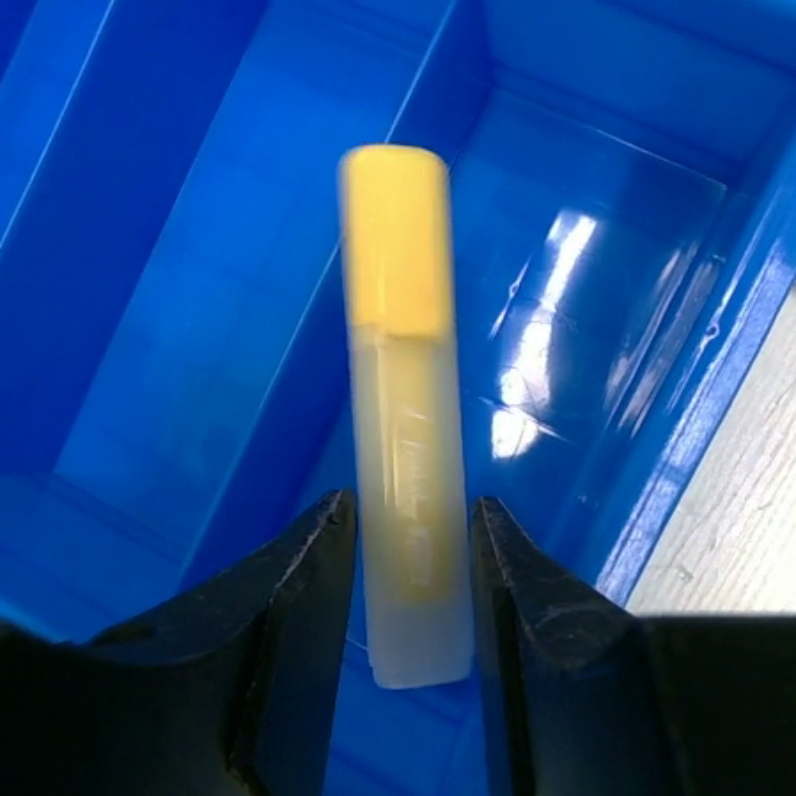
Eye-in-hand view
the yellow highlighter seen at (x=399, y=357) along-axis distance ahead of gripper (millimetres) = 23
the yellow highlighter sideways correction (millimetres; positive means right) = -2
